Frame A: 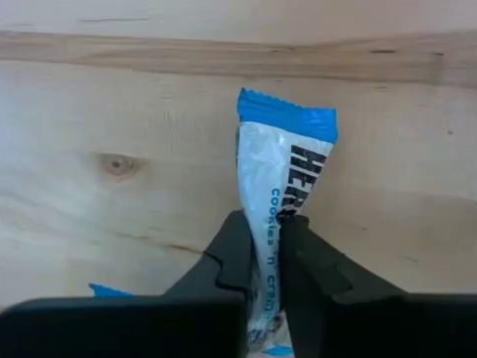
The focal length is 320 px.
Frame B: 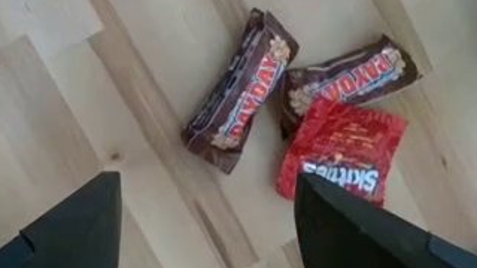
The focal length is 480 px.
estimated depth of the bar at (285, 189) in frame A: 0.09 m
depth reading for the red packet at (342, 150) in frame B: 0.33 m
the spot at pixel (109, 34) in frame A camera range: 0.12 m
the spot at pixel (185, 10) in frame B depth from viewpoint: 0.31 m
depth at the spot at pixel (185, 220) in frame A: 0.12 m
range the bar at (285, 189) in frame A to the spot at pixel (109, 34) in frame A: 0.09 m
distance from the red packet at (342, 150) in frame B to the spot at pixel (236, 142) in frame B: 0.07 m
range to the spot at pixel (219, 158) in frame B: 0.31 m
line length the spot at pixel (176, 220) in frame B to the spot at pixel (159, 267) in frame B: 0.03 m
